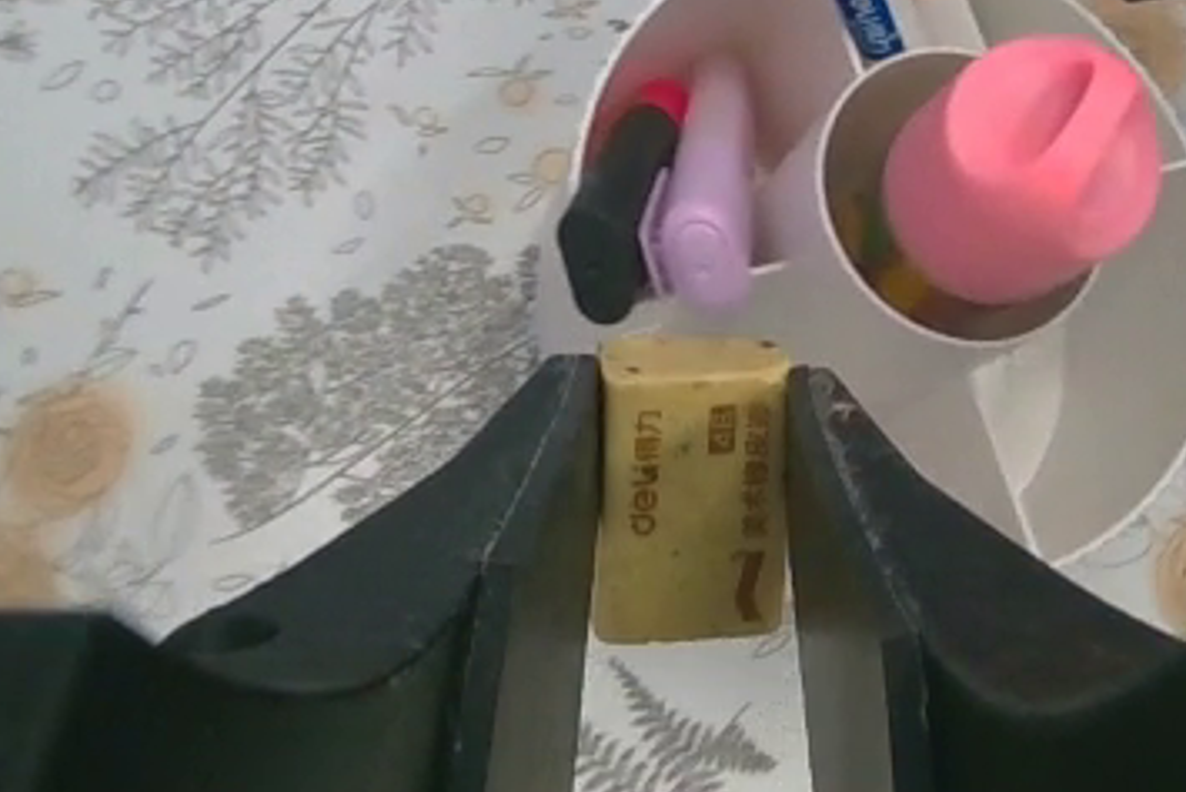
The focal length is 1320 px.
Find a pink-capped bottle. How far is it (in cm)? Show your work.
Location: (1017, 175)
Edge pixels: (899, 250), (1147, 90)
Apparent span = √((1147 - 899)² + (250 - 90)²) = 295 px
True span ≈ 5.1 cm
Distance from the camera = focal length × true span / apparent span = 1320 × 5.1 / 295 = 22.8 cm
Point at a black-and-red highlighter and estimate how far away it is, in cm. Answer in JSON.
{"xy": [613, 208], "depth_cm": 24.0}
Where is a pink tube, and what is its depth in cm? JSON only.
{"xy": [716, 188], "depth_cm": 24.6}
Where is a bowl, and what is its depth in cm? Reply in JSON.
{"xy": [1170, 396], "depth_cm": 29.8}
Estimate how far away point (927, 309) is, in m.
0.254
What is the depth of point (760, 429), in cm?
14.2
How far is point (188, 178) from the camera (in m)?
0.338
